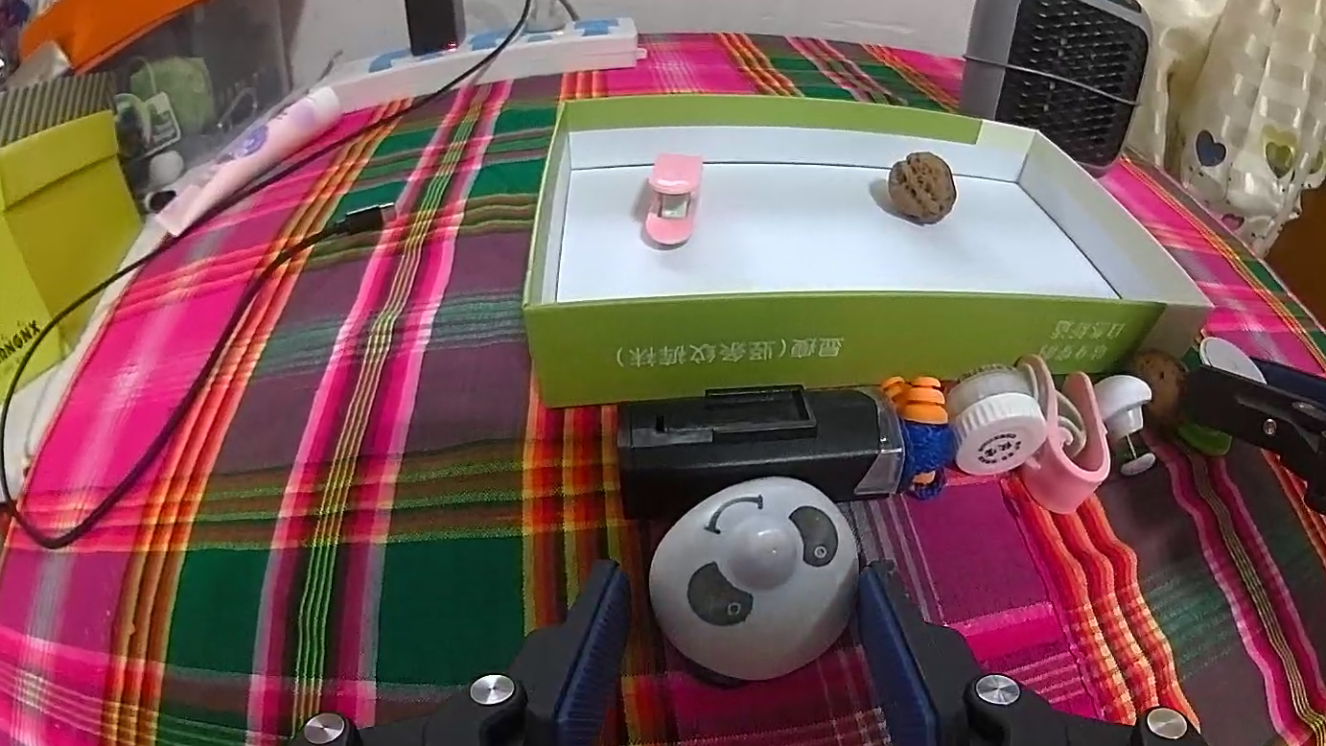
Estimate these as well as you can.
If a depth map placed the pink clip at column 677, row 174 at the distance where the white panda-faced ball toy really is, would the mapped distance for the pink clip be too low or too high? too low
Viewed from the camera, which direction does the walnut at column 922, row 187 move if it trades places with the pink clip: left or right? left
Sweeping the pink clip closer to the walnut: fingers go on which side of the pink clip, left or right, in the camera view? left
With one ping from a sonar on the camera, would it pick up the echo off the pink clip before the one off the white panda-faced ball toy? no
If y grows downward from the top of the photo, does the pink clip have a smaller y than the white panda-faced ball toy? yes
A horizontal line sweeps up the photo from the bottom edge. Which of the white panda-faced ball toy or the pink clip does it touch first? the white panda-faced ball toy
